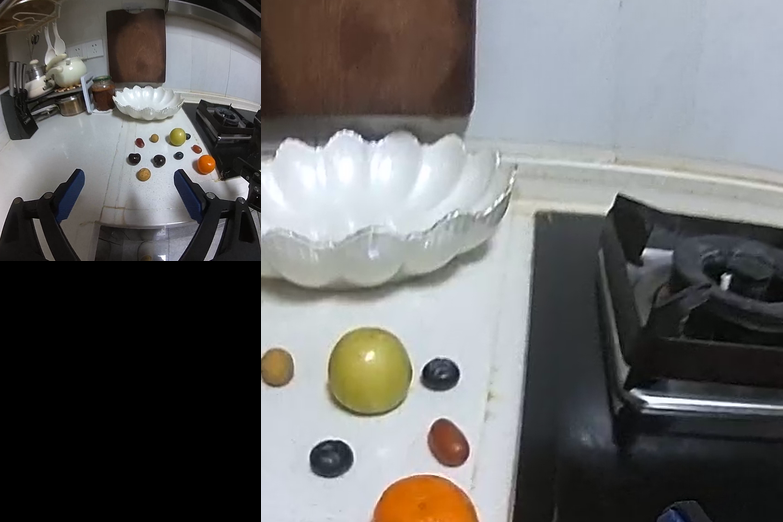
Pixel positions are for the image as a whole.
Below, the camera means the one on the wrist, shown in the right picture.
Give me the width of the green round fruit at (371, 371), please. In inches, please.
~1.9 inches
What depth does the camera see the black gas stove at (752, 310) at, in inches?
~12.6 inches
